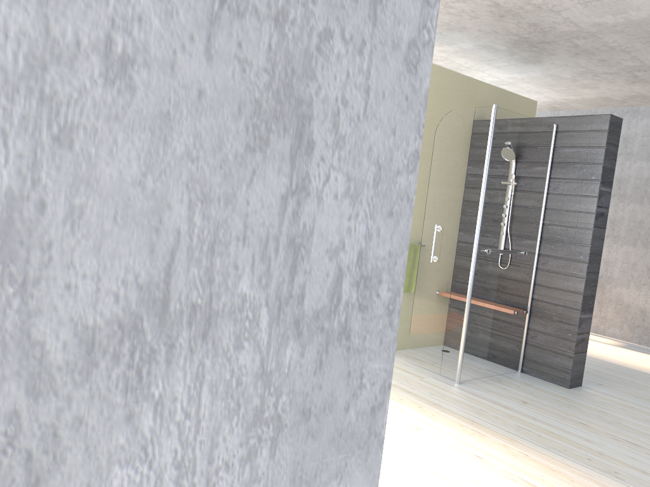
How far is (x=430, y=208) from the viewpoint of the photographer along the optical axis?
448cm

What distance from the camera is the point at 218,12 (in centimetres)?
21

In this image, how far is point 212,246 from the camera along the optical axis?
22 centimetres

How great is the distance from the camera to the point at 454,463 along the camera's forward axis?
2.87 metres

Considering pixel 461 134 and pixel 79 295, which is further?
pixel 461 134

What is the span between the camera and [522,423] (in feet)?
11.7

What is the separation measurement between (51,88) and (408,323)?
5.00m

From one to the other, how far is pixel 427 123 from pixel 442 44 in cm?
82

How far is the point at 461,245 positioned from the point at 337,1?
13.5 ft

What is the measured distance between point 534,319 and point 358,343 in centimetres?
475

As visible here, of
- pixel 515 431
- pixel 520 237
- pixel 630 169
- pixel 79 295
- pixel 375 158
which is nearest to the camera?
pixel 79 295

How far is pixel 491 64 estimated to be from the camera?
5572 mm

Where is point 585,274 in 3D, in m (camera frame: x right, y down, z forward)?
(2.01, 0.24, 4.35)

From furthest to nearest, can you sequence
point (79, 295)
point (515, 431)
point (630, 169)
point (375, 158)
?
point (630, 169)
point (515, 431)
point (375, 158)
point (79, 295)

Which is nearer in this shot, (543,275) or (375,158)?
(375,158)

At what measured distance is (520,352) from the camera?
4.69 metres

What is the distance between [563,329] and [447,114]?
193cm

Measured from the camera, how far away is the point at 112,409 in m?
0.21

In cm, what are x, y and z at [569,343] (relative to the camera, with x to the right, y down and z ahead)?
(192, 79, 443)

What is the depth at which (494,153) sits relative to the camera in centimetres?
411

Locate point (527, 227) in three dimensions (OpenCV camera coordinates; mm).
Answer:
(1624, -125, 4508)

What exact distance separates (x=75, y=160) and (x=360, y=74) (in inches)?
5.1
